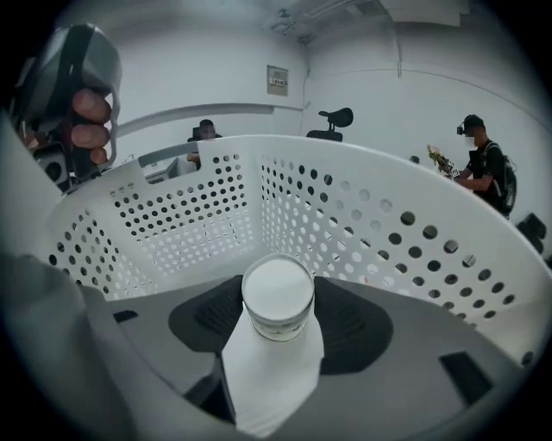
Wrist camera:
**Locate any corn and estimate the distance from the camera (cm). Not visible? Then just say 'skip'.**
skip

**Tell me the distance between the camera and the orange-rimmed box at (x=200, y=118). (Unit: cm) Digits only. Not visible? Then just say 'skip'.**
skip

